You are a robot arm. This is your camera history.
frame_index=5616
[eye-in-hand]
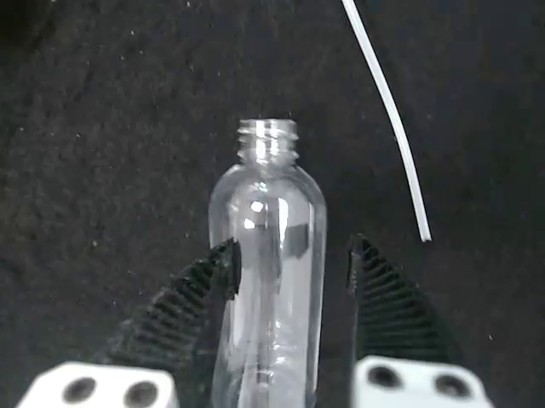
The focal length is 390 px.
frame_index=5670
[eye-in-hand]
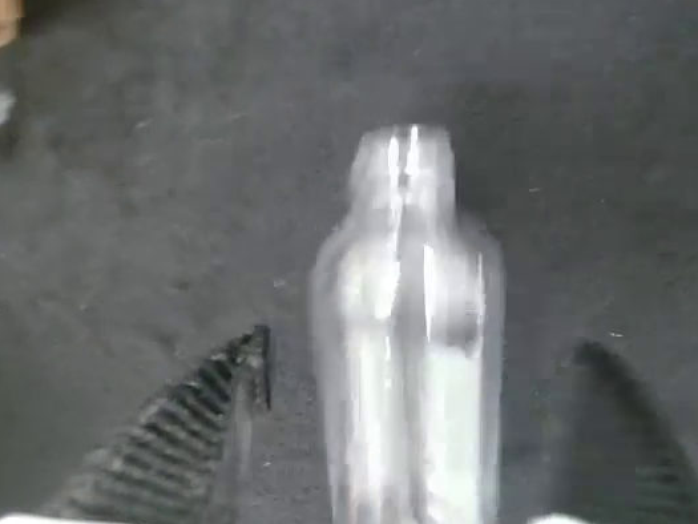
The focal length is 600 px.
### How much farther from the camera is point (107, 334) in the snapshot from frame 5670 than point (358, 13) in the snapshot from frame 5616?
0.029 metres.

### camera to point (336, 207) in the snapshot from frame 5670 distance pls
0.158 metres.

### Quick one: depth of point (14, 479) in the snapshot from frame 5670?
0.197 metres.

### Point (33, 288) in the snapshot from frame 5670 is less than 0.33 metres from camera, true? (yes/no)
Yes.

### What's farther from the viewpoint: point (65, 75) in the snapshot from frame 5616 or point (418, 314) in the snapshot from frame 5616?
Point (65, 75) in the snapshot from frame 5616.

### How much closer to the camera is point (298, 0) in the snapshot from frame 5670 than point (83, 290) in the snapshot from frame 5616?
0.029 metres.

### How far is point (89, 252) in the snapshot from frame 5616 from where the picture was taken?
0.166 metres.

